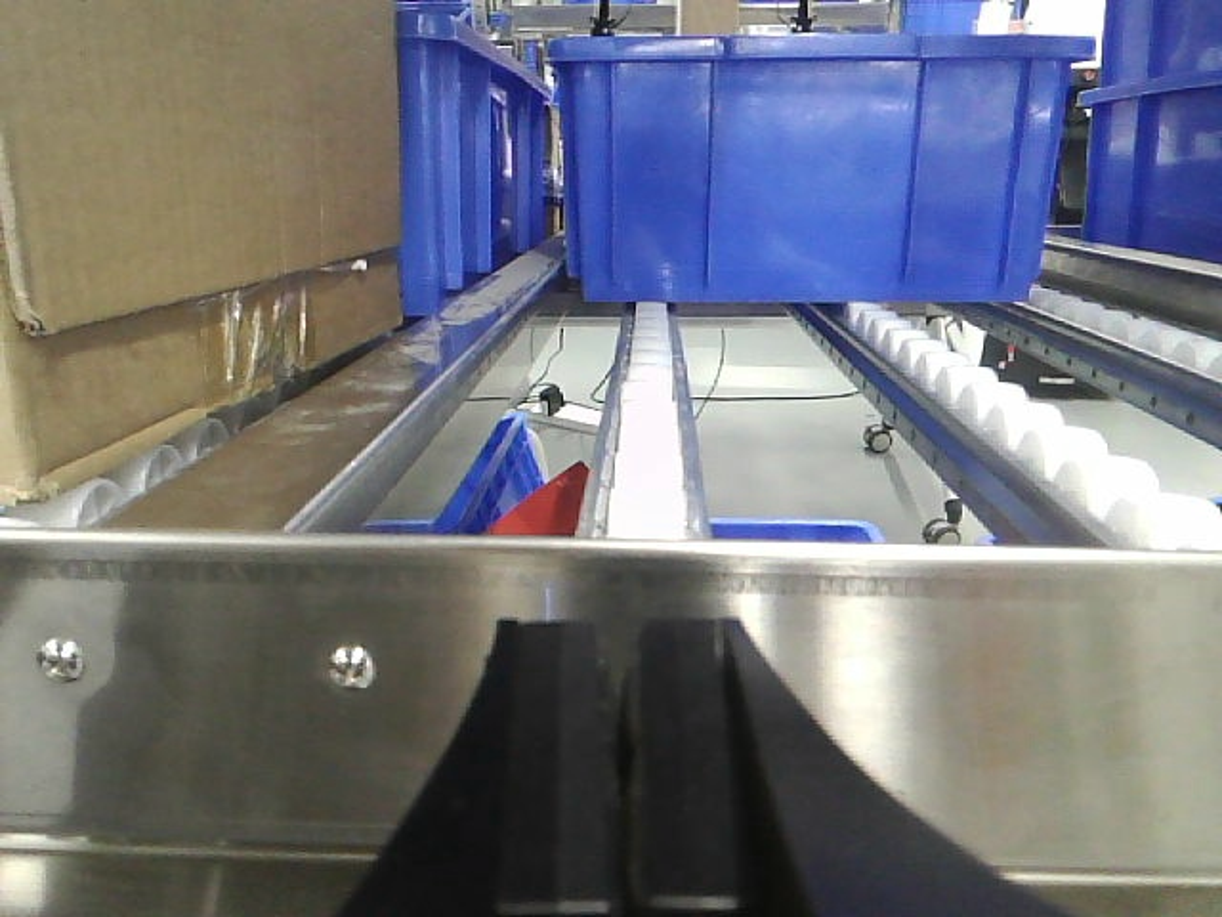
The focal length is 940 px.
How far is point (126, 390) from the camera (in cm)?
31.1
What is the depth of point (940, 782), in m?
0.20
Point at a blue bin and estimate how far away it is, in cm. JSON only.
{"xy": [854, 167], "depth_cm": 65.2}
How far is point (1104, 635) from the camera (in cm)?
19.2
